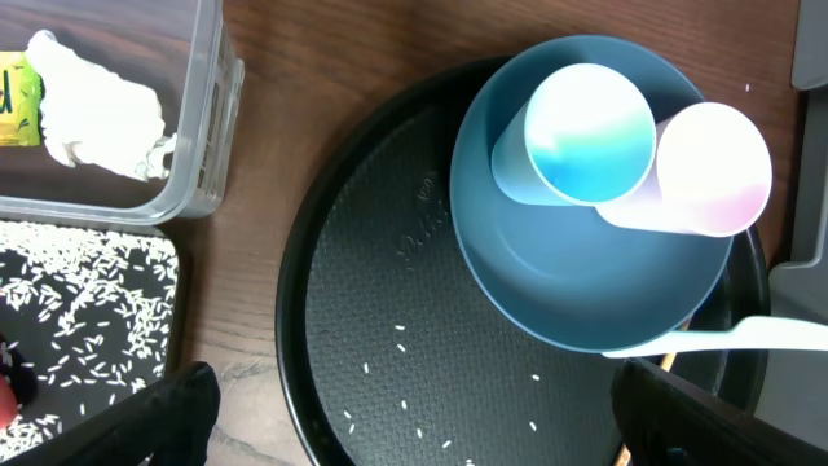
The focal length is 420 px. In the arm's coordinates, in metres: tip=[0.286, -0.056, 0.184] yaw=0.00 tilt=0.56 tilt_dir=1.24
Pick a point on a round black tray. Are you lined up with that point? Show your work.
Round black tray: at (375, 276)
Spot straight below the gripper: (358, 302)
Error right in the image ≈ 0.011 m
Error up in the image ≈ 0.017 m
Image right, in the arm's axes = (cos(yaw), sin(yaw)) = (cos(0.00), sin(0.00)) = (1.000, 0.000)
Image up, in the arm's axes = (-sin(yaw), cos(yaw)) = (0.000, 1.000)
Move = error right × image right + error up × image up = 0.011 × (1.000, 0.000) + 0.017 × (0.000, 1.000) = (0.011, 0.017) m
New position = tip + move = (0.286, -0.056) + (0.011, 0.017) = (0.297, -0.039) m
Distance to move = √(0.011² + 0.017²) = 0.02025 m
Lined up (within 0.02 m)? 0.02025 ≥ 0.02, so no
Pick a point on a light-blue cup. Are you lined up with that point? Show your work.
Light-blue cup: at (573, 153)
Spot straight below the gripper: (358, 302)
Error right in the image ≈ 0.130 m
Error up in the image ≈ 0.097 m
Image right, in the arm's axes = (cos(yaw), sin(yaw)) = (cos(0.00), sin(0.00)) = (1.000, 0.000)
Image up, in the arm's axes = (-sin(yaw), cos(yaw)) = (0.000, 1.000)
Move = error right × image right + error up × image up = 0.130 × (1.000, 0.000) + 0.097 × (0.000, 1.000) = (0.130, 0.097) m
New position = tip + move = (0.286, -0.056) + (0.130, 0.097) = (0.416, 0.041) m
Distance to move = √(0.130² + 0.097²) = 0.162 m
Lined up (within 0.02 m)? 0.162 ≥ 0.02, so no
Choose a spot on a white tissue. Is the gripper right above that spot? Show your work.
White tissue: at (101, 123)
Spot straight below the gripper: (358, 302)
Error right in the image ≈ -0.148 m
Error up in the image ≈ 0.103 m
Image right, in the arm's axes = (cos(yaw), sin(yaw)) = (cos(0.00), sin(0.00)) = (1.000, 0.000)
Image up, in the arm's axes = (-sin(yaw), cos(yaw)) = (0.000, 1.000)
Move = error right × image right + error up × image up = -0.148 × (1.000, 0.000) + 0.103 × (0.000, 1.000) = (-0.148, 0.103) m
New position = tip + move = (0.286, -0.056) + (-0.148, 0.103) = (0.138, 0.047) m
Distance to move = √((-0.148)² + 0.103²) = 0.180 m
Lined up (within 0.02 m)? 0.180 ≥ 0.02, so no
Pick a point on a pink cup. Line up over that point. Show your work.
Pink cup: at (703, 194)
Spot straight below the gripper: (358, 302)
Error right in the image ≈ 0.185 m
Error up in the image ≈ 0.066 m
Image right, in the arm's axes = (cos(yaw), sin(yaw)) = (cos(0.00), sin(0.00)) = (1.000, 0.000)
Image up, in the arm's axes = (-sin(yaw), cos(yaw)) = (0.000, 1.000)
Move = error right × image right + error up × image up = 0.185 × (1.000, 0.000) + 0.066 × (0.000, 1.000) = (0.185, 0.066) m
New position = tip + move = (0.286, -0.056) + (0.185, 0.066) = (0.471, 0.010) m
Distance to move = √(0.185² + 0.066²) = 0.196 m
Lined up before moving (within 0.02 m)? 0.196 ≥ 0.02, so no
